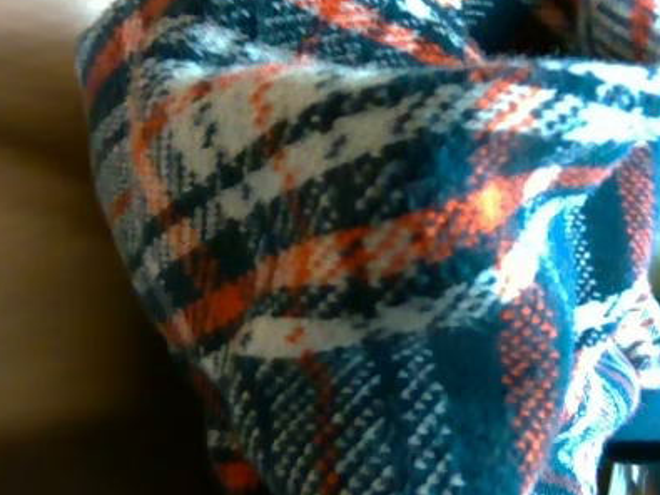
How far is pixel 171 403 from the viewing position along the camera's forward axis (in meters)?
0.132

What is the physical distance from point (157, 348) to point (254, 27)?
3.08 inches

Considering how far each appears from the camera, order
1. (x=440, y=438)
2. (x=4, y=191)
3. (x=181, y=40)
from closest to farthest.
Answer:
(x=440, y=438) < (x=181, y=40) < (x=4, y=191)

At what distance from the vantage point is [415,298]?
6.9 cm

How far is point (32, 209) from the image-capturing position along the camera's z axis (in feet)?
0.364

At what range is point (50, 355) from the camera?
0.369 feet

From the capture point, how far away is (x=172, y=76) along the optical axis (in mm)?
87

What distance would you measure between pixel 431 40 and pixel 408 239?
1.35 inches

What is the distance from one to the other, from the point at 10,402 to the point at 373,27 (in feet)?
0.309

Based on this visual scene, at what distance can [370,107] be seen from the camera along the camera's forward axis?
0.067 m

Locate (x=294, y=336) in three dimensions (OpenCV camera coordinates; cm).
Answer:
(-0.5, 1.2, 7.4)

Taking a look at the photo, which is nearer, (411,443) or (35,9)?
(411,443)

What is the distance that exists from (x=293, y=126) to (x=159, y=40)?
1.23 inches

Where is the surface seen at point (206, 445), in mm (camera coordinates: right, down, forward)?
(-30, 49, 139)

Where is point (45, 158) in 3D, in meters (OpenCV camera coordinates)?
(-0.056, -0.018, 0.113)

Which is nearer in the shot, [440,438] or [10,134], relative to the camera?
[440,438]

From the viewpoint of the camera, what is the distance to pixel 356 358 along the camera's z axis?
71mm

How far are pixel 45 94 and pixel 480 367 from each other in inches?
3.93

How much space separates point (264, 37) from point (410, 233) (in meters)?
0.041

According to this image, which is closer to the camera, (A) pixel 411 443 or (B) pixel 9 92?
(A) pixel 411 443

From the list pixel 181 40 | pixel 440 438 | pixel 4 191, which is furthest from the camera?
pixel 4 191

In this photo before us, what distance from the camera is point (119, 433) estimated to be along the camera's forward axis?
0.402 ft

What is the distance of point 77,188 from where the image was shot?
11.8 centimetres
